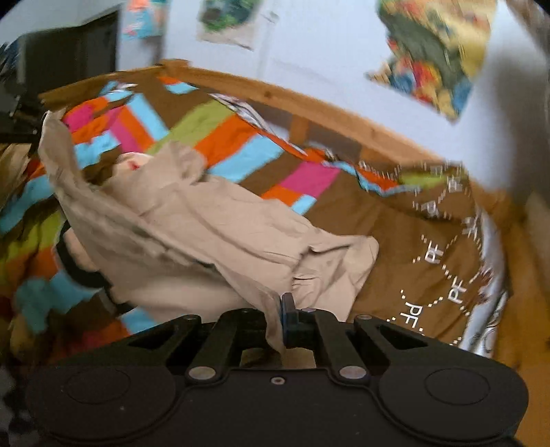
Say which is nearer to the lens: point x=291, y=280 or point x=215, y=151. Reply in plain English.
It looks like point x=291, y=280 is nearer.
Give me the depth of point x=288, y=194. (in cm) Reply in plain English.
It's roughly 49.1 cm from the lens.
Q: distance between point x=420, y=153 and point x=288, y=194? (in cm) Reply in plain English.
That's roughly 29.7 cm.
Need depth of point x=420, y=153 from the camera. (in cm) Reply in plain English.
I'd say 46.5 cm.
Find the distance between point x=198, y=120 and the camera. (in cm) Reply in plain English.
Roughly 56.2 cm from the viewpoint.
